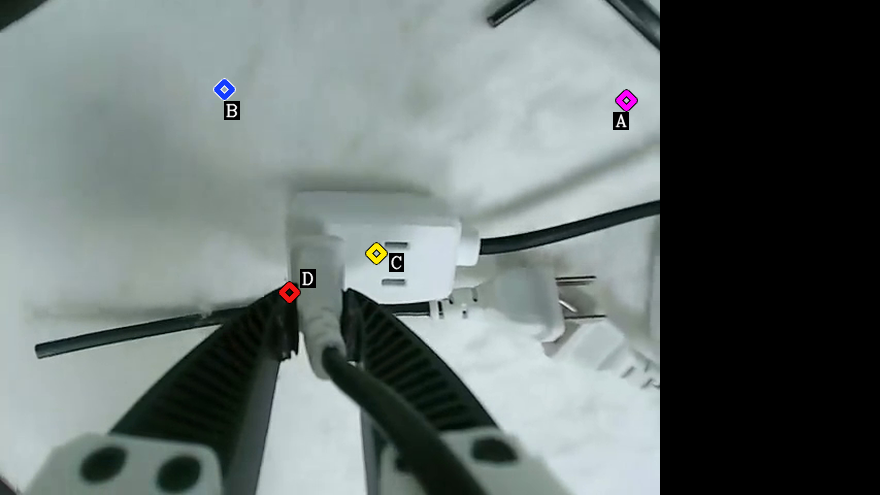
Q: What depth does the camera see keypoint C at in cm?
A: roughly 13 cm
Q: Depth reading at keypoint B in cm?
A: roughly 13 cm
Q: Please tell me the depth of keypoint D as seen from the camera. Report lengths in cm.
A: roughly 13 cm
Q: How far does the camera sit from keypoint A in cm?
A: roughly 13 cm
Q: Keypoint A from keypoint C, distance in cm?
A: roughly 8 cm
